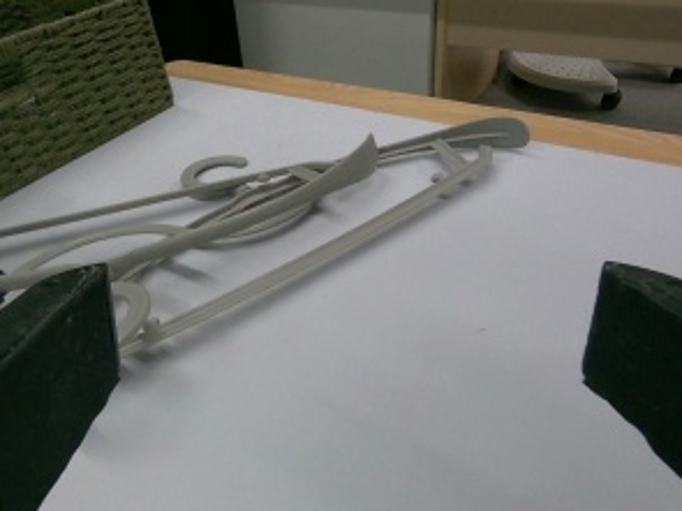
depth from camera for the spot at 482,452
[A] 76 mm
[B] 227 mm
[C] 131 mm
[D] 44 mm

[B] 227 mm

Measure how far the spot at 482,452 and the spot at 70,489 are from each other.
[A] 92 mm
[B] 187 mm

[B] 187 mm

How far is the spot at 586,401 from me, looking through this camera?
[A] 391 mm
[B] 244 mm
[C] 629 mm

[B] 244 mm

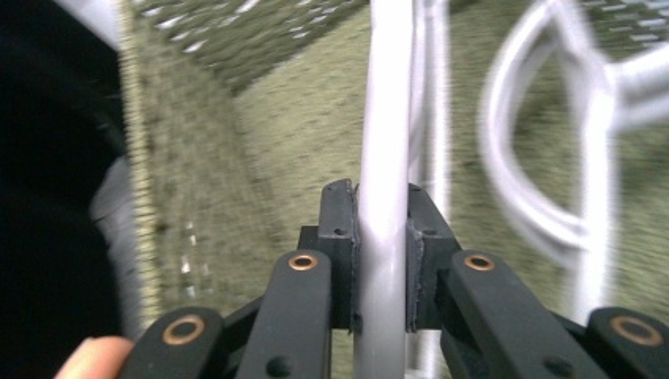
depth from camera for the spot at 441,179
[A] 880 mm
[B] 216 mm
[C] 551 mm
[D] 345 mm

[B] 216 mm

Measure how far the spot at 193,146 and the spot at 636,49 are from each other.
[A] 265 mm
[B] 85 mm
[C] 150 mm
[D] 48 mm

[A] 265 mm

How far is the spot at 295,54 from me, looking through this camera?
[A] 922 mm
[B] 537 mm
[C] 1585 mm
[D] 312 mm

[D] 312 mm

